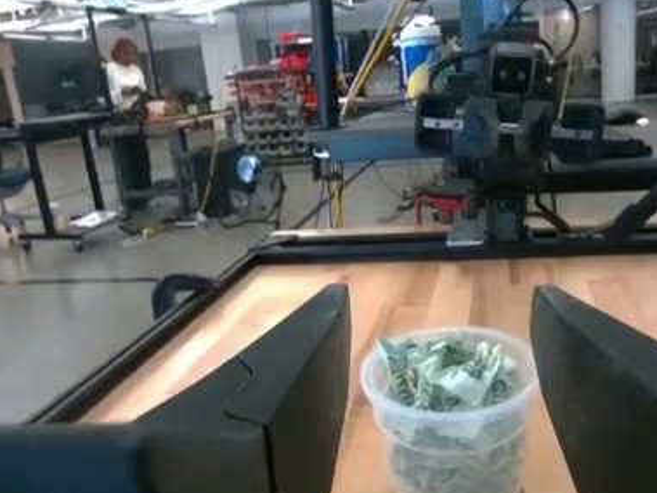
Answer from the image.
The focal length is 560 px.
Report the horizontal and vertical correction that brings the gripper in line with the translucent cup. Measure in m. Tell me briefly. 0.019 m right and 0.169 m down.
Measured only along the gripper's pointing direction, how far away from the fingertips is the translucent cup in m? Tell me briefly. About 0.126 m.
